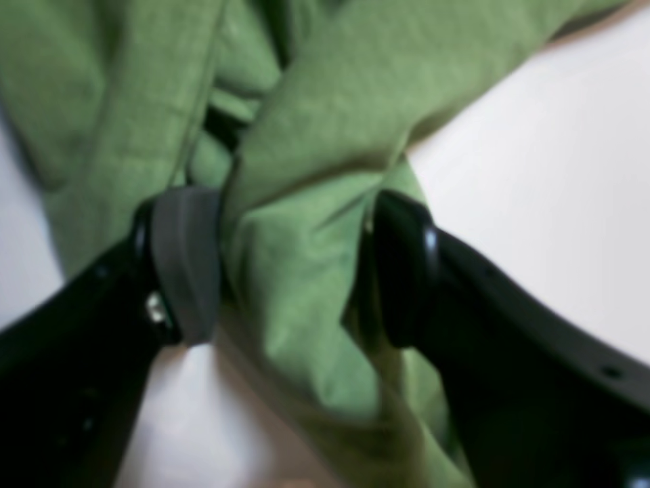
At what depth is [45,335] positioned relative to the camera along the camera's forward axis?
58mm

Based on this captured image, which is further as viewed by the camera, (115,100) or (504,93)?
(504,93)

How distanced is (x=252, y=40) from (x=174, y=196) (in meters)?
0.06

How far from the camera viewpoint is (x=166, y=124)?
10.5 cm

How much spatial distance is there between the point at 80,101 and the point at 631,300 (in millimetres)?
216

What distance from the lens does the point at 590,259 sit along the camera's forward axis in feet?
0.52

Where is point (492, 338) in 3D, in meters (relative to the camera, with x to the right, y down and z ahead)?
(0.030, 0.017, 0.070)

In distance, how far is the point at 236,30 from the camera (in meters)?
0.11

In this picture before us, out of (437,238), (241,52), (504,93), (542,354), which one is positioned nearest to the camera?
(542,354)

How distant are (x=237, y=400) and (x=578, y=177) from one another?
0.16 metres

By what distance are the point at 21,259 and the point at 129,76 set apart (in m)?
0.08

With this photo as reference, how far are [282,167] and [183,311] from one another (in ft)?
0.15

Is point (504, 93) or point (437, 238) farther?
point (504, 93)

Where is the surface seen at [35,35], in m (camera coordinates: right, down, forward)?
(-0.085, -0.062, 0.102)

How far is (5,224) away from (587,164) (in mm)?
226

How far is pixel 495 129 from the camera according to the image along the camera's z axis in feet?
0.50

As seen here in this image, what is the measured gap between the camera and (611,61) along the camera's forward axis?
15.8 cm

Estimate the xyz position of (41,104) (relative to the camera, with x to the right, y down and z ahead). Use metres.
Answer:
(-0.085, -0.042, 0.105)

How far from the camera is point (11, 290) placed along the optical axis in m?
0.13

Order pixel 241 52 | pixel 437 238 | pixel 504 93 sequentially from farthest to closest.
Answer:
pixel 504 93, pixel 241 52, pixel 437 238

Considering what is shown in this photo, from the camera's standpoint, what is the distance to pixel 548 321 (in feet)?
0.22

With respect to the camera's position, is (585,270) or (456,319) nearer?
(456,319)

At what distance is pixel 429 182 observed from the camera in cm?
15.1
